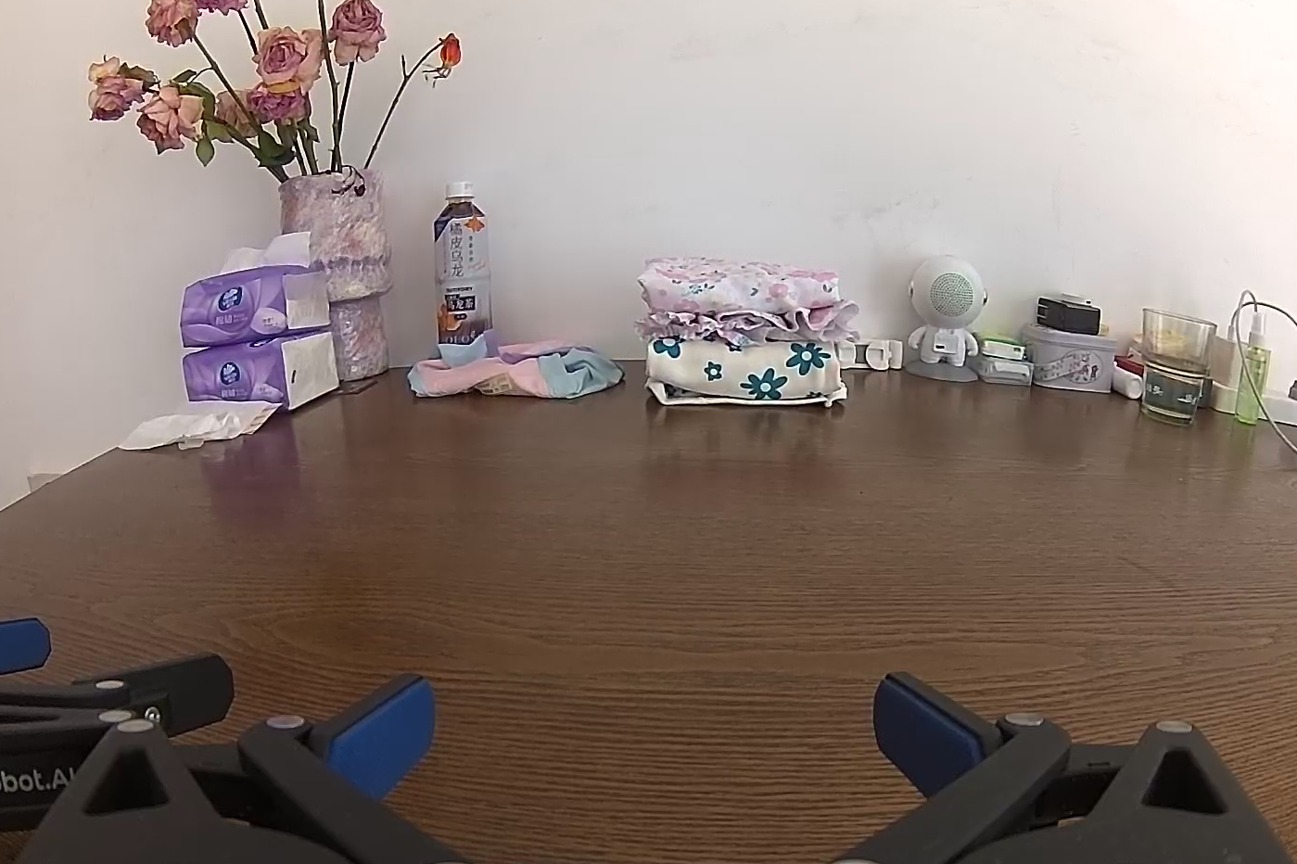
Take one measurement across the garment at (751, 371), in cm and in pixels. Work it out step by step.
Actual span ~ 15.8 cm
Edges: (647, 370), (840, 372)
Span in pixels = sqrt((840 - 647)**2 + (372 - 370)**2) = 193 px
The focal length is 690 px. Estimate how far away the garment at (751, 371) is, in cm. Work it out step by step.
Distance from the camera = focal length * actual span / span in pixels = 690 * 15.8 / 193 = 56.5 cm
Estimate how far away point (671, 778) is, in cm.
18.3
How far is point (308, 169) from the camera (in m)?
0.625
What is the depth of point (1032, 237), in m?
0.680
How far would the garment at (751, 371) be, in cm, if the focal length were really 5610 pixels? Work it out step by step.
Distance from the camera = focal length * actual span / span in pixels = 5610 * 15.8 / 193 = 459.3 cm
